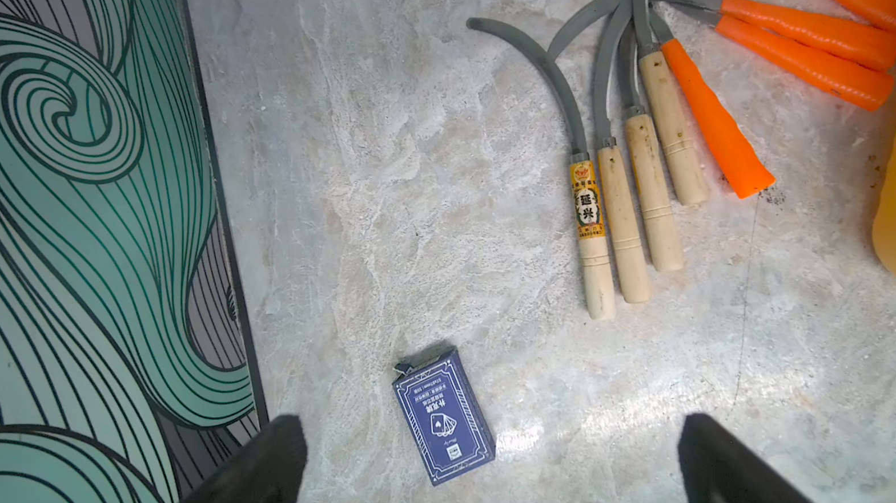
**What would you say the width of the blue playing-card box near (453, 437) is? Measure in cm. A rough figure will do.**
Approximately 6 cm.

